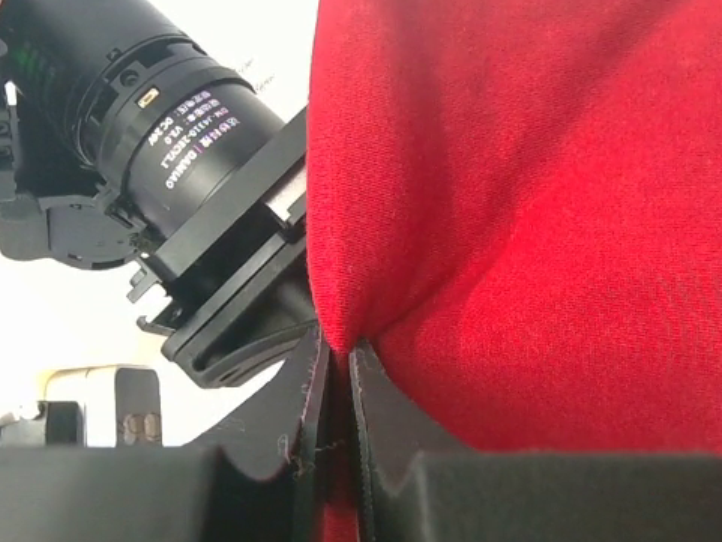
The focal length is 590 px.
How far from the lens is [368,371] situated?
112 millimetres

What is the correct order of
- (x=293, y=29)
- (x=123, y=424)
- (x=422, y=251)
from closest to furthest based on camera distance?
(x=422, y=251)
(x=123, y=424)
(x=293, y=29)

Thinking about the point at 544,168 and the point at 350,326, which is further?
the point at 544,168

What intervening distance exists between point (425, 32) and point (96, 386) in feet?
0.474

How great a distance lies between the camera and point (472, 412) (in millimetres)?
155

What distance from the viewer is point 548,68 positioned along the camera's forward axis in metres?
0.176

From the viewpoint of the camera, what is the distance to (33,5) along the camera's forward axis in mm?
186

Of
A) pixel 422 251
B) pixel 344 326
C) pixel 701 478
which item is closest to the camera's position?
pixel 701 478

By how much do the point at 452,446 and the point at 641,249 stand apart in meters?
0.104

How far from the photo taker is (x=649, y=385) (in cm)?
15.1

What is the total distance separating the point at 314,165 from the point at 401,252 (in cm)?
3.2

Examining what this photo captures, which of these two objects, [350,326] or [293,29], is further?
[293,29]

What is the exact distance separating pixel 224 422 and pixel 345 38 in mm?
109

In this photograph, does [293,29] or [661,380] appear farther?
[293,29]

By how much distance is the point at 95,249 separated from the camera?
249 mm

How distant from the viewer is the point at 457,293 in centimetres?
16.7

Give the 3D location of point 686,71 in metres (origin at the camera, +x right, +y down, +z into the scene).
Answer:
(0.093, -0.057, 0.169)

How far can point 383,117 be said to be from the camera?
0.154 meters

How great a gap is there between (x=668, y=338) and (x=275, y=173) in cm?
11.1

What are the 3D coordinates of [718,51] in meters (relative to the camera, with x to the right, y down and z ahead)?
(0.100, -0.062, 0.167)

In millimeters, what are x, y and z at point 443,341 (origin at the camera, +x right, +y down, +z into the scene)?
(22, 19, 159)

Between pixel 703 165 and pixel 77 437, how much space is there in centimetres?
19.2

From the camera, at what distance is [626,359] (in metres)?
0.153
